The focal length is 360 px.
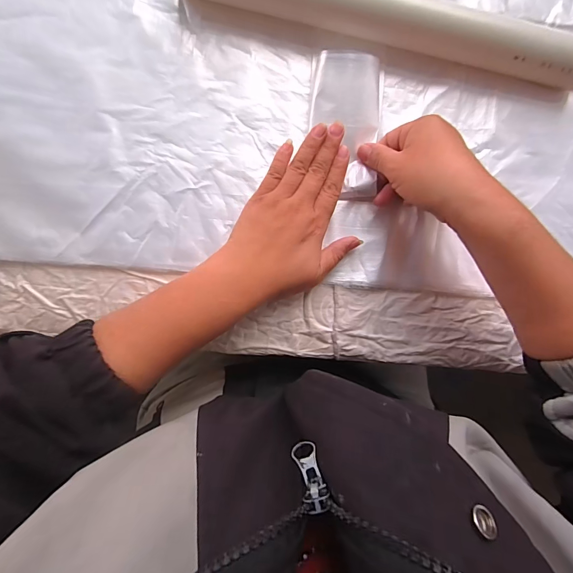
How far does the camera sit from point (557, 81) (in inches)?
11.43

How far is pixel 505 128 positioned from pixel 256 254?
0.837 ft

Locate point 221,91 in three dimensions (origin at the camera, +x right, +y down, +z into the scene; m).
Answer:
(-0.056, -0.170, 0.300)

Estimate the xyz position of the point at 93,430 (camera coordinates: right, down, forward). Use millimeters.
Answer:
(-123, 91, 238)

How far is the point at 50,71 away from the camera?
0.960 feet

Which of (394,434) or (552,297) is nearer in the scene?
(394,434)

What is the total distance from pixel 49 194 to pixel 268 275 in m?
0.198

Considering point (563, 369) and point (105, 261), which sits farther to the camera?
point (105, 261)

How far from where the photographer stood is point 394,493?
135mm

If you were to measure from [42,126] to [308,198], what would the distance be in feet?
0.759

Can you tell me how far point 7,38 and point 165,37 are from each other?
127 mm

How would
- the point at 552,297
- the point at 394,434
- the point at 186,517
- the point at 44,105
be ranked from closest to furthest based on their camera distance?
1. the point at 394,434
2. the point at 186,517
3. the point at 552,297
4. the point at 44,105

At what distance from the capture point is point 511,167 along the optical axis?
317mm

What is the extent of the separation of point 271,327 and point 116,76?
0.830 feet

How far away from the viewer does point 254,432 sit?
221mm

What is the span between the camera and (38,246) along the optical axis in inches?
11.85

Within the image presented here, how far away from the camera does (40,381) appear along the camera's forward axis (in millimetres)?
221

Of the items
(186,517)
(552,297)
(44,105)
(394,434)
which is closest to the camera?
(394,434)

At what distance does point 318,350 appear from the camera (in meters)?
0.329

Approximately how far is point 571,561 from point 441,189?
0.207 meters

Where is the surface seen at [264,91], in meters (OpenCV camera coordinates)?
(-0.018, -0.172, 0.302)

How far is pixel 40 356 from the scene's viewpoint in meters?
0.231

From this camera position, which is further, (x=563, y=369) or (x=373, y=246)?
(x=373, y=246)
